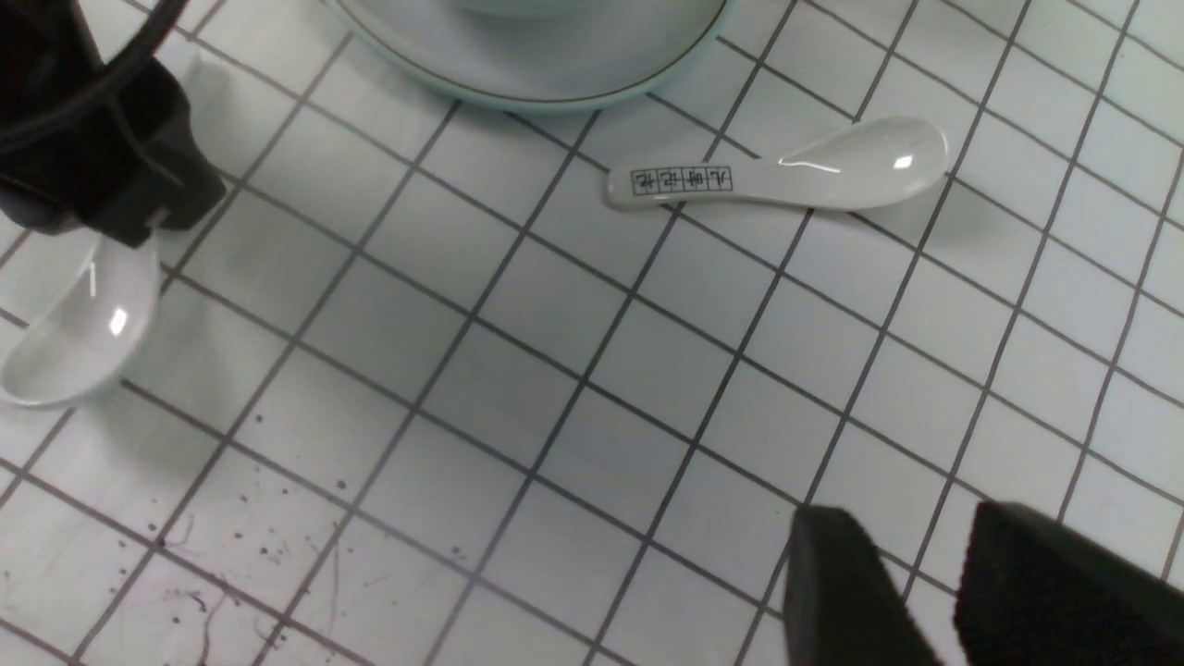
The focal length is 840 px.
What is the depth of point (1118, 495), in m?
0.344
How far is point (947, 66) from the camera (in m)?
0.380
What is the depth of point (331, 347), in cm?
30.0
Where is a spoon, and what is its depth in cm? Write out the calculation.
Position in the image: (873, 165)
Edge pixels: (638, 207), (947, 150)
Apparent size = √((947 - 638)² + (207 - 150)²) = 314 px
Physical size ≈ 12.3 cm
Depth = focal length × physical size / apparent size = 840 × 12.3 / 314 = 32.9 cm
